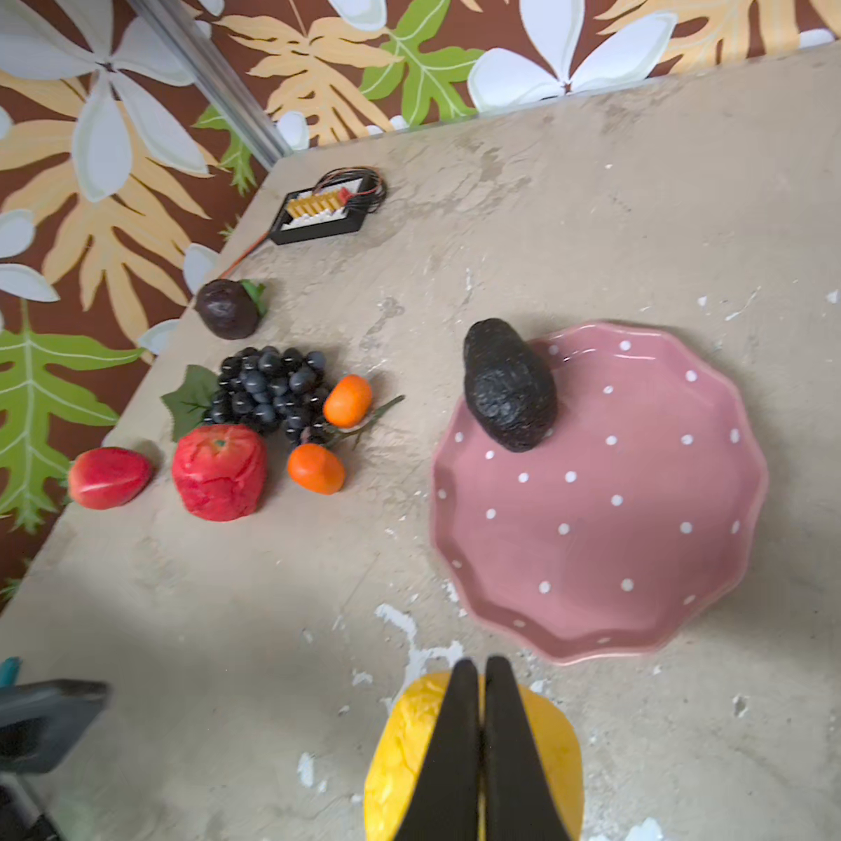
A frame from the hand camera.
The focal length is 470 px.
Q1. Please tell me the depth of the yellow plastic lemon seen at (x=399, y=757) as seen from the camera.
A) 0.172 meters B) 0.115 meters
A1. B)

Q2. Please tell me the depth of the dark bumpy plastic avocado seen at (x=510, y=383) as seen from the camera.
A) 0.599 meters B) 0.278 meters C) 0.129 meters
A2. B)

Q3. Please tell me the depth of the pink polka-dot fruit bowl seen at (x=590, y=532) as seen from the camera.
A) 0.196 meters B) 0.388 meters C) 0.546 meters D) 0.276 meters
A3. D)

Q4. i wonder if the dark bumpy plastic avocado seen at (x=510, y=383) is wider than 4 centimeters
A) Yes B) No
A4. A)

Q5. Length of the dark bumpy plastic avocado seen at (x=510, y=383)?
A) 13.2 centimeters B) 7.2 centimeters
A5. B)

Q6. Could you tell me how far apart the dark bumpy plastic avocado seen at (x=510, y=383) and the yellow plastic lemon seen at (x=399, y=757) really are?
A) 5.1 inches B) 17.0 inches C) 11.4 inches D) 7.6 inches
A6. D)

